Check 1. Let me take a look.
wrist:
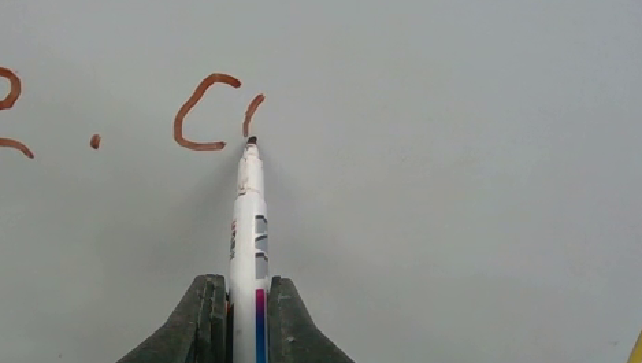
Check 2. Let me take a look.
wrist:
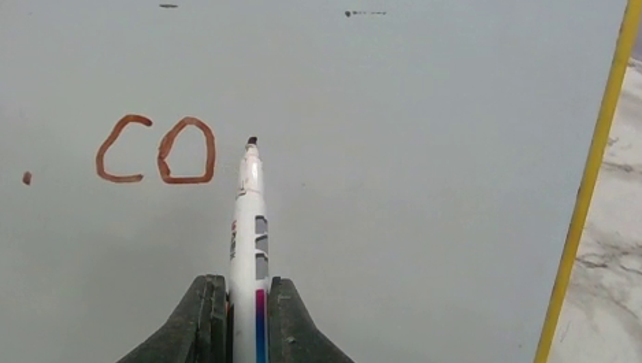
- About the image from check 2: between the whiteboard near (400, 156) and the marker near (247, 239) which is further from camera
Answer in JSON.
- {"answer": "whiteboard"}
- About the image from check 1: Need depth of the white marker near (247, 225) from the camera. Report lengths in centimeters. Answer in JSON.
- {"answer_cm": 14.8}
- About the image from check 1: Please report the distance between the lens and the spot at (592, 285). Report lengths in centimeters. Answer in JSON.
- {"answer_cm": 24.8}
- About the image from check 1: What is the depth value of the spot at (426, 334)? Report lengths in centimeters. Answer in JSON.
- {"answer_cm": 24.8}
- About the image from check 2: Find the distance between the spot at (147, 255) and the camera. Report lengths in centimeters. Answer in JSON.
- {"answer_cm": 22.9}
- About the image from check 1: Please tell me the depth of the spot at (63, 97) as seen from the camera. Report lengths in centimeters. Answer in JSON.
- {"answer_cm": 18.6}
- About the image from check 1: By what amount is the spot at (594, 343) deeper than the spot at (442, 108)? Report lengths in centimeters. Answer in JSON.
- {"answer_cm": 6.0}
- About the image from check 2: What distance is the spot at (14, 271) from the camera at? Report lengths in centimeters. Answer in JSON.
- {"answer_cm": 22.3}
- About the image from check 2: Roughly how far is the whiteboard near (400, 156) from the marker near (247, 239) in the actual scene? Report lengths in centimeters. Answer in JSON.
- {"answer_cm": 9.5}
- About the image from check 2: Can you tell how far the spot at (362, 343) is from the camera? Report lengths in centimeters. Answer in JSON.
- {"answer_cm": 25.0}
